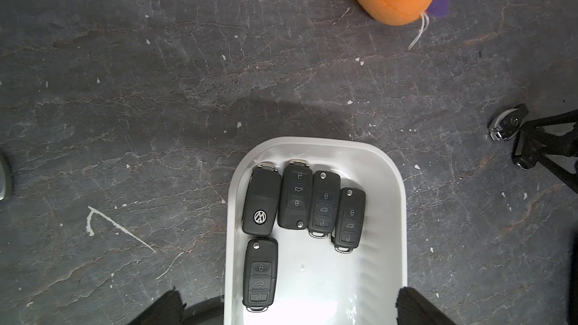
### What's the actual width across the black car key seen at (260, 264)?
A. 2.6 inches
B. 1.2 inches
B

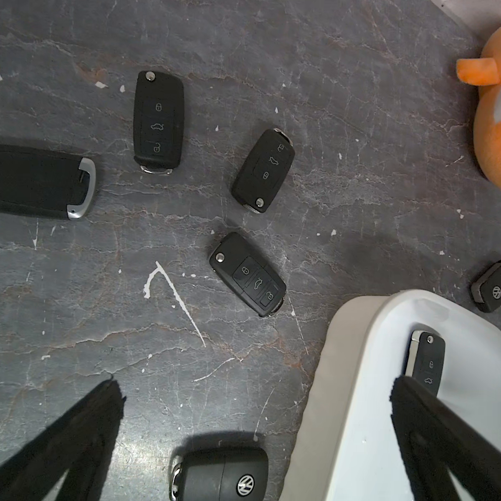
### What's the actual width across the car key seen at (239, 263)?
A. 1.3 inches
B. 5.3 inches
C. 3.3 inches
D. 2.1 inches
A

